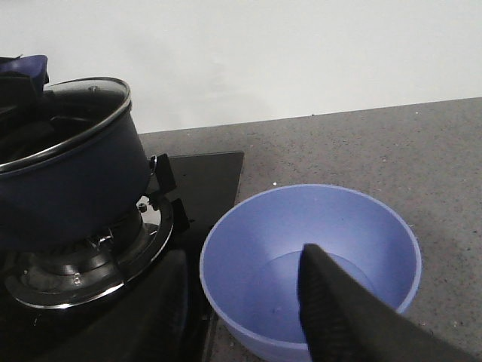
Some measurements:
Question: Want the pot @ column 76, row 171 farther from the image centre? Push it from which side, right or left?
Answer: Right

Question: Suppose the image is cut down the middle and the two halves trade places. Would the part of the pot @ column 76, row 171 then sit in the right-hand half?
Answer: Yes

